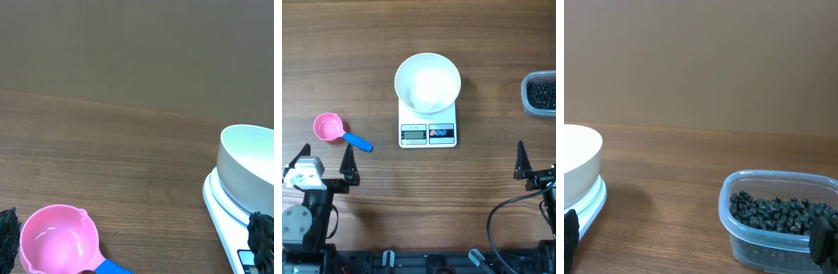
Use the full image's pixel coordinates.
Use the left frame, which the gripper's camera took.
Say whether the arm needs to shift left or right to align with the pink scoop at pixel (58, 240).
left
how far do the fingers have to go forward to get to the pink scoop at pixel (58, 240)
115 millimetres
